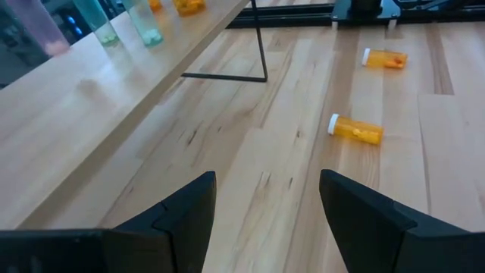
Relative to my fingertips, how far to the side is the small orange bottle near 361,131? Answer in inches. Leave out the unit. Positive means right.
5.2
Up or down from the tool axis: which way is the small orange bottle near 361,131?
down
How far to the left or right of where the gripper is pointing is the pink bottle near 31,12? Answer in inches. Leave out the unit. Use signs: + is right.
-8.0
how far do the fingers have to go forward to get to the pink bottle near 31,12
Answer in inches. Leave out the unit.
5.8
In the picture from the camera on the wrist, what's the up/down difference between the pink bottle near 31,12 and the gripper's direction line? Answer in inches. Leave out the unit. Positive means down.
-3.4
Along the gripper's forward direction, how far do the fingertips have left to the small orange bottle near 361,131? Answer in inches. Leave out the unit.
7.5
